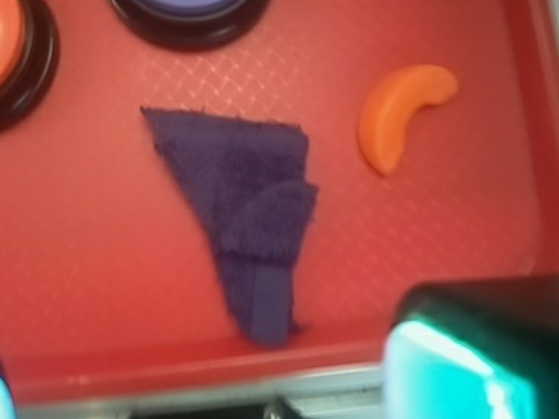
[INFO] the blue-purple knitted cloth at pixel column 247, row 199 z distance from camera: 0.24 m.
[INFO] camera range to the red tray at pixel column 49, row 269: 0.24 m.
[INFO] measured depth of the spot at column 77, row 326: 0.24 m.
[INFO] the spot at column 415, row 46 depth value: 0.27 m.
